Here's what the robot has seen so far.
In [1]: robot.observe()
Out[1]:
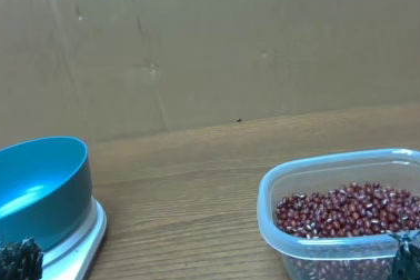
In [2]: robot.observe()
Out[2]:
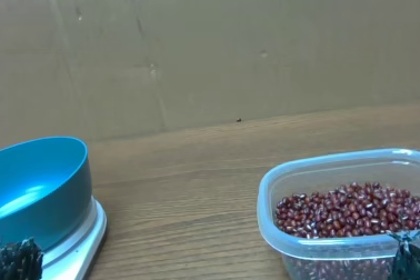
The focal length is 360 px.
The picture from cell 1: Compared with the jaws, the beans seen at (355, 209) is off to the right.
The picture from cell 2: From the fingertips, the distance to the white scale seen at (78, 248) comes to 31.8 centimeters.
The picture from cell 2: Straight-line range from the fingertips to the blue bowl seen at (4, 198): 42.1 centimeters.
